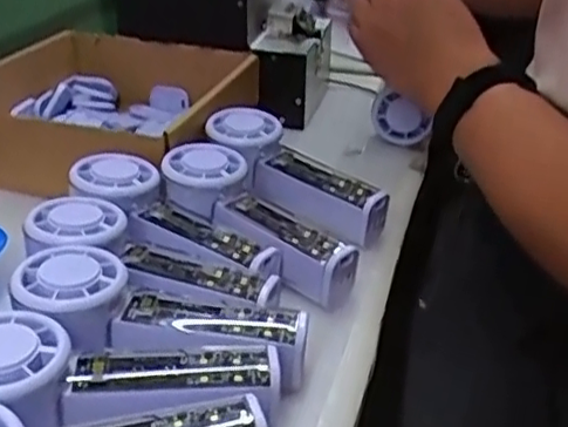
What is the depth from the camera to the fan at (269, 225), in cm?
46.9
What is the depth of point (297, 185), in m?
0.509
